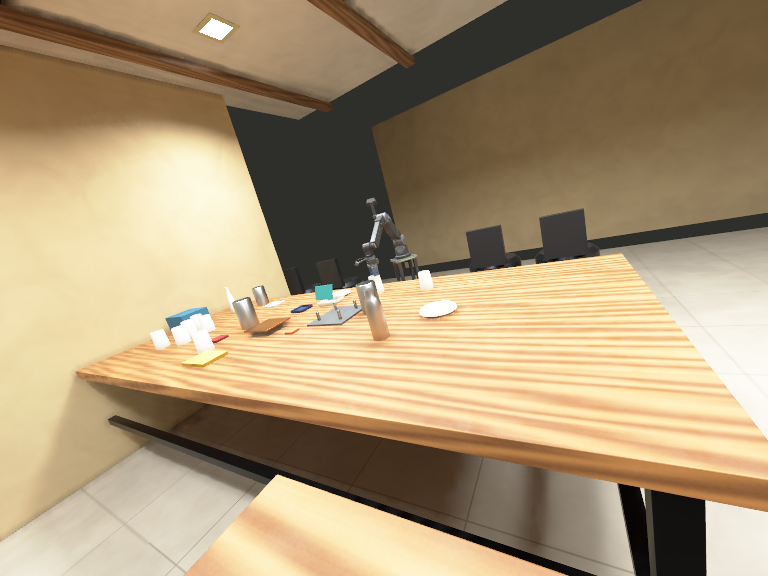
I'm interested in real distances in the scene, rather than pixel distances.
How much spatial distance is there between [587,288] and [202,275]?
3.149 m

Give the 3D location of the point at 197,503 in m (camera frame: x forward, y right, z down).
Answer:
(1.701, -1.059, 1.224)

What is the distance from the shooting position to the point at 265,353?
147.4 cm

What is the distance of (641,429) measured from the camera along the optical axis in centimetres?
54.9

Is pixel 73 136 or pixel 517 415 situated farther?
pixel 73 136

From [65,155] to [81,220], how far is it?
0.481 metres

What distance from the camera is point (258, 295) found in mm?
2747

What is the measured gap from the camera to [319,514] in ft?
0.689

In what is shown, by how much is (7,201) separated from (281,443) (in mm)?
2403

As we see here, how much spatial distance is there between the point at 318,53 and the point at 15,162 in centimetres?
258.9

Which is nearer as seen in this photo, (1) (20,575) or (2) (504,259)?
(1) (20,575)

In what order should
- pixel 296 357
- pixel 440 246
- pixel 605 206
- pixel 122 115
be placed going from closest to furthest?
pixel 296 357 → pixel 122 115 → pixel 605 206 → pixel 440 246

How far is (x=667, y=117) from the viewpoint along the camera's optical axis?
14.052 ft

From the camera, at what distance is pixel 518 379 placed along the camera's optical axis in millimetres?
778

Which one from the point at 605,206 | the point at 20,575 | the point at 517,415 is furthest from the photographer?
the point at 605,206

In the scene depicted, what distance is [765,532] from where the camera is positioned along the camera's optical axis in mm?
965

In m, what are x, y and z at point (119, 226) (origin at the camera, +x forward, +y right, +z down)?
(2.445, -2.159, -0.502)

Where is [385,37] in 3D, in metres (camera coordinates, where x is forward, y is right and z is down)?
(2.961, 0.015, -2.477)

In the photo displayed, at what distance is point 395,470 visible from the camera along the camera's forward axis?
1.569 metres

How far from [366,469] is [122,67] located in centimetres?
363.7

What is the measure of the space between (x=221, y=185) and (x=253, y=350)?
242.9 centimetres

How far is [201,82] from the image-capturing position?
300.5 centimetres

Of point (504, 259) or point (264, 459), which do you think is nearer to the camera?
point (264, 459)
